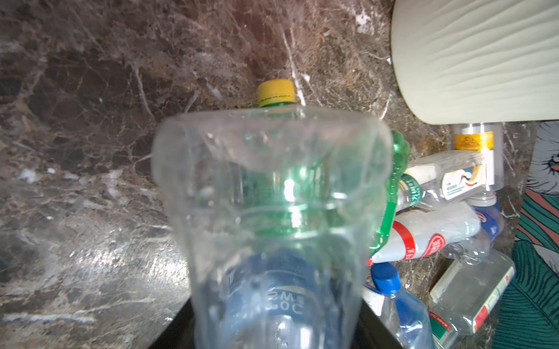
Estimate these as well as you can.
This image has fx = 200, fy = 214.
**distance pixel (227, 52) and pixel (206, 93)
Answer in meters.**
0.041 m.

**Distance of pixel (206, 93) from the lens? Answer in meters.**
0.169 m.

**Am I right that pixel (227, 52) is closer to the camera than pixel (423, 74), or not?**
Yep.

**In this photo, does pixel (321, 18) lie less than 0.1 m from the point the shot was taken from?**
Nope.

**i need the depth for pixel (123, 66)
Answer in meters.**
0.143 m.

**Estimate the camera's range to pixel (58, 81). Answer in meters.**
0.128 m.

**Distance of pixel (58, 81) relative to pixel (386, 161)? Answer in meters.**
0.278 m.

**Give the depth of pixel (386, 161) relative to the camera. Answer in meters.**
0.209 m.

